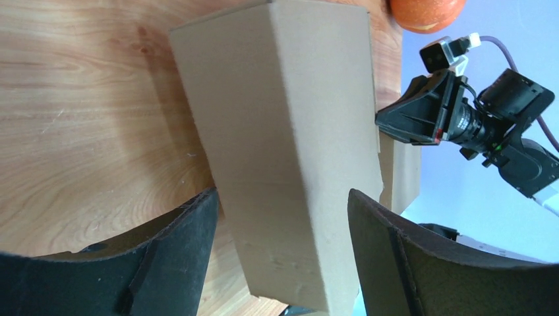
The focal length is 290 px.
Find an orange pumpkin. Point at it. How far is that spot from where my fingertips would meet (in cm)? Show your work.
Where the fingertips would meet: pixel (281, 194), depth ~ 14.9 cm
Orange pumpkin: pixel (424, 16), depth ~ 53.9 cm
Ahead = object depth - fingertip depth = 53.9 - 14.9 = 39.0 cm
Right of the fingertips ~ 26.8 cm
Down from the fingertips ~ -29.3 cm
Distance = sqrt(ahead**2 + right**2 + down**2) = sqrt(39.0**2 + 26.8**2 + (-29.3)**2) = 55.7 cm
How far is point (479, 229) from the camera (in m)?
0.745
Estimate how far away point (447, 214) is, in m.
0.781
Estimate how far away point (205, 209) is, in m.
0.124
